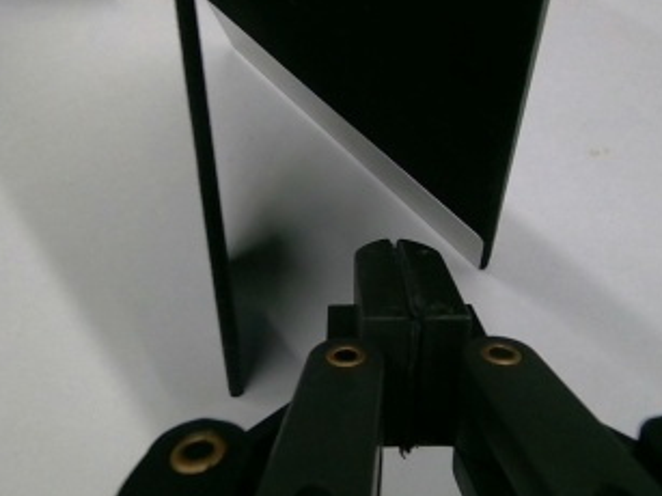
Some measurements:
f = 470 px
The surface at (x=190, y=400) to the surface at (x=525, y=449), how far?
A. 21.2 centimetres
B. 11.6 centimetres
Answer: B.
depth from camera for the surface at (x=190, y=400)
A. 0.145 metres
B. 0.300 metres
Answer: A.
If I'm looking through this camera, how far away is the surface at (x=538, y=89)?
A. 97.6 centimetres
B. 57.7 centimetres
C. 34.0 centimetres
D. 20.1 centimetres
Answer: D.
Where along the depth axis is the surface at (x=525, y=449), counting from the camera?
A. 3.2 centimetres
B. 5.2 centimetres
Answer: B.
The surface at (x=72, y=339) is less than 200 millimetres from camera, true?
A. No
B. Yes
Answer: B.
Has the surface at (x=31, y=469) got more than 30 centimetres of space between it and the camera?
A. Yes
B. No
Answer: B.
